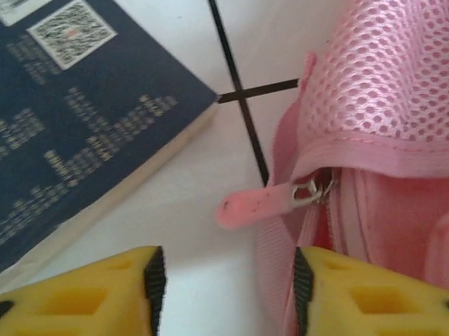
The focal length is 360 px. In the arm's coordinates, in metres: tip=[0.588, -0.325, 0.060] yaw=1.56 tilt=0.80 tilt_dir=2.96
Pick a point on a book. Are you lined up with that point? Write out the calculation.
Book: at (63, 105)
Spot straight below the gripper: (208, 260)
Offset right in the image ≈ -0.056 m
Offset up in the image ≈ 0.053 m
Image right, in the arm's axes = (cos(yaw), sin(yaw)) = (cos(1.56), sin(1.56)) = (0.011, 1.000)
Image up, in the arm's axes = (-sin(yaw), cos(yaw)) = (-1.000, 0.011)
Move = offset right · image right + offset up · image up = -0.056 · (0.011, 1.000) + 0.053 · (-1.000, 0.011) = (-0.054, -0.055) m
Target = tip + move = (0.588, -0.325) + (-0.054, -0.055) = (0.534, -0.380) m
Length of the move = √((-0.054)² + (-0.055)²) = 0.077 m
Lined up (within 0.02 m)? 0.077 ≥ 0.02, so no
